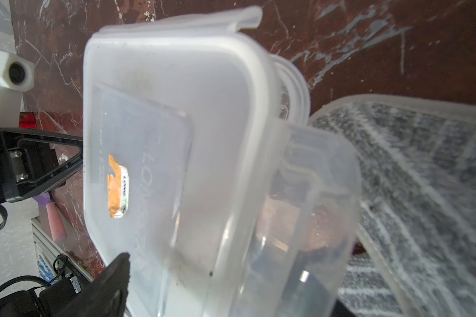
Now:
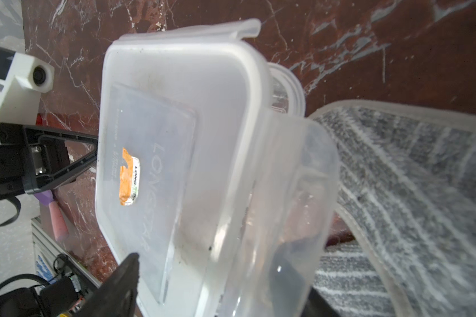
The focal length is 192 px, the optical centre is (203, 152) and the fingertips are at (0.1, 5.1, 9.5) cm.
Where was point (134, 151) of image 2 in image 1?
[121, 159]
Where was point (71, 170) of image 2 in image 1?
[56, 175]
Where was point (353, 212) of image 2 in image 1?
[364, 223]
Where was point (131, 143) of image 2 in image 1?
[118, 149]
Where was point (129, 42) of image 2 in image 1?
[109, 35]
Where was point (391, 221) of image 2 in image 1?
[410, 236]
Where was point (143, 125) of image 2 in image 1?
[130, 131]
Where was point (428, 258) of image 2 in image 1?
[456, 283]
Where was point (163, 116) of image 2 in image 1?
[152, 121]
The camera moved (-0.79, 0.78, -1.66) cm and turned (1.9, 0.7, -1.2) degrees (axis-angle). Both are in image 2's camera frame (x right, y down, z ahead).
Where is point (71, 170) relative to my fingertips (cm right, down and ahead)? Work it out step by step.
In image 1: (56, 175)
Lens distortion: small
With the camera's turn undone = (56, 175) rotated by (-1.9, -0.7, 1.2) degrees = (51, 179)
Disparity in x = 51 − 71 = -20 px
Pixels from centre = 51 − 203 = -152 px
Depth = (focal length × move right − pixels from centre × move ahead) ÷ disparity = (192 × (-0.79) − (-152) × (-1.66)) ÷ (-20) = (-151.68 − 252.32) ÷ (-20) = -404 ÷ (-20) = 20.2 cm
Right of the camera ≈ -13.9 cm
Down from the camera ≈ 1.7 cm
Offset = (right, down, depth) − fingertips = (-13.9, 1.7, 20.2) − (0.1, 5.1, 9.5) = (-14.0, -3.4, 10.7) cm
Is that point where the fingertips would close? no
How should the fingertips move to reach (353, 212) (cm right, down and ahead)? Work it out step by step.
In image 1: (364, 223)
Lens distortion: small
With the camera's turn undone = (364, 223) rotated by (-1.9, -0.7, 1.2) degrees = (361, 233)
Disparity in y = 233 − 212 = 21 px
Pixels from centre = 233 − 152 = 81 px
Depth = (focal length × move down − pixels from centre × move ahead) ÷ disparity = (192 × 0.78 − 81 × (-1.66)) ÷ 21 = (149.76 − (-134.46)) ÷ 21 = 284.22 ÷ 21 = 13.5 cm
Right of the camera ≈ 10.6 cm
Down from the camera ≈ 4.0 cm
Offset = (right, down, depth) − fingertips = (10.6, 4.0, 13.5) − (0.1, 5.1, 9.5) = (10.5, -1.1, 4.0) cm
Is that point where the fingertips would close? no
